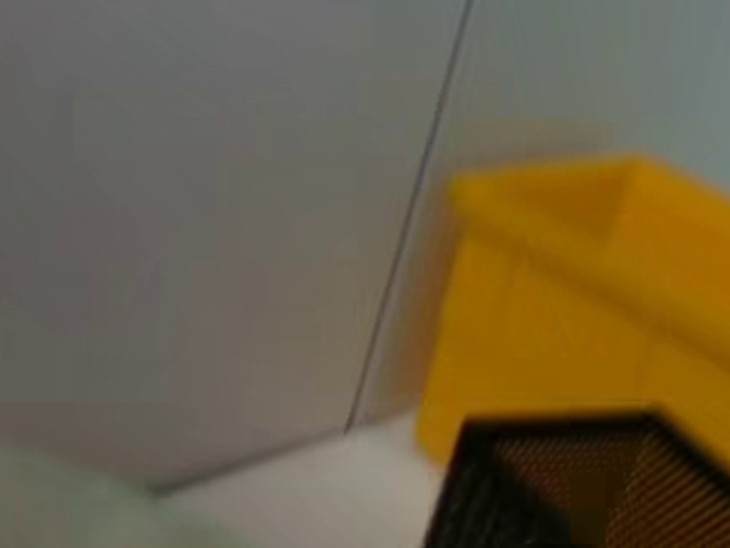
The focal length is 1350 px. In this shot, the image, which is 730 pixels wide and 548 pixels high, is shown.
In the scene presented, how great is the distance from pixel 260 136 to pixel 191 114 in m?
0.032

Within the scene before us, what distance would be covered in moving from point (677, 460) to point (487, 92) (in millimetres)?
188

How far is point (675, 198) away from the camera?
1.929 ft

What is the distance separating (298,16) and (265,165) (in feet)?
0.167

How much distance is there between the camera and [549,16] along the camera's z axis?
0.524 meters

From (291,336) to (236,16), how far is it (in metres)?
0.135

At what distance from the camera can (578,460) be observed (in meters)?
0.378

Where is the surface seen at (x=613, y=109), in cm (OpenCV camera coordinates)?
(11.1, -7.3, 59.5)

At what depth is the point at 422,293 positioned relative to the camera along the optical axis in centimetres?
54.6

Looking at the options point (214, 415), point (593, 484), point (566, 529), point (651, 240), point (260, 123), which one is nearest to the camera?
point (566, 529)

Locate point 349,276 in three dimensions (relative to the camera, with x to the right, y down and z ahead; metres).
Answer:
(-0.006, 0.001, 0.505)

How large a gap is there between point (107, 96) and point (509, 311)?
183 mm

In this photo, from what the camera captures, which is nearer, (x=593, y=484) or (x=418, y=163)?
(x=593, y=484)

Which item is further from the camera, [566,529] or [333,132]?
[333,132]

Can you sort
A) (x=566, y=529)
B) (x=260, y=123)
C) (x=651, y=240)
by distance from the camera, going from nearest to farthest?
(x=566, y=529) → (x=260, y=123) → (x=651, y=240)

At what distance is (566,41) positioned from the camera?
21.32 inches

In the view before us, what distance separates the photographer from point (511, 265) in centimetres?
49.6

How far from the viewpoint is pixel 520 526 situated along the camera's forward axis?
1.083ft

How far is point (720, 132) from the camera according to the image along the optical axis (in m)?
0.691

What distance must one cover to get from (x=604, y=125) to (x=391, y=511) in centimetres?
20.4

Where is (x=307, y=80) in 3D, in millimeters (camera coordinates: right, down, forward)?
(-19, -63, 439)

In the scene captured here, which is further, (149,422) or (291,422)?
(291,422)

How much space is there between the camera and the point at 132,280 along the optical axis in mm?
423
